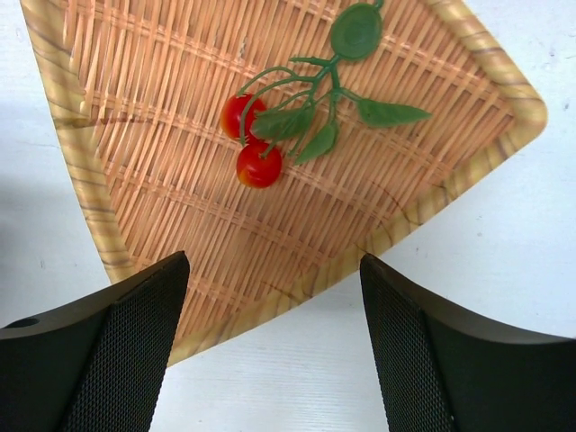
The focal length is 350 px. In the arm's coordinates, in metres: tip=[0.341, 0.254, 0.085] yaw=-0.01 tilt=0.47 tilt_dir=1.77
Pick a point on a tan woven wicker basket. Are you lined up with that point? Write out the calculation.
Tan woven wicker basket: at (81, 171)
Where the gripper would land: (287, 208)
Offset right in the image ≈ -0.103 m
Offset up in the image ≈ 0.026 m
Image right, in the arm's axes = (cos(yaw), sin(yaw)) = (cos(-0.01), sin(-0.01)) = (1.000, -0.010)
Image up, in the arm's axes = (-sin(yaw), cos(yaw)) = (0.010, 1.000)
Move = offset right · image right + offset up · image up = -0.103 · (1.000, -0.010) + 0.026 · (0.010, 1.000) = (-0.103, 0.027) m
New position = tip + move = (0.341, 0.254) + (-0.103, 0.027) = (0.238, 0.281) m
Length of the move = √((-0.103)² + 0.027²) = 0.106 m
Lined up (within 0.02 m)? 0.106 ≥ 0.02, so no
